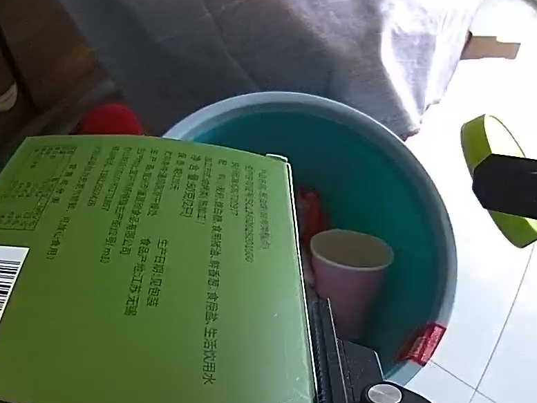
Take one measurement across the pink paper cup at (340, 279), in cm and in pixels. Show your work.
Real span: about 5.6 cm
Endpoints: (312, 268), (376, 294)
Apparent span = sqrt((376 - 312)^2 + (294 - 268)^2) = 69 px
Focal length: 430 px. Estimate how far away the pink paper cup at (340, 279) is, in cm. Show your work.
Distance from the camera = focal length * real span / apparent span = 430 * 5.6 / 69 = 34.9 cm
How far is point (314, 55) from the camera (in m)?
0.332
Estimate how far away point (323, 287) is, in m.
0.346
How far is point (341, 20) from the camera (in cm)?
32.8
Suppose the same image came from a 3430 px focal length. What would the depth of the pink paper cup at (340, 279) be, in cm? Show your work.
Distance from the camera = focal length * real span / apparent span = 3430 * 5.6 / 69 = 278.4 cm
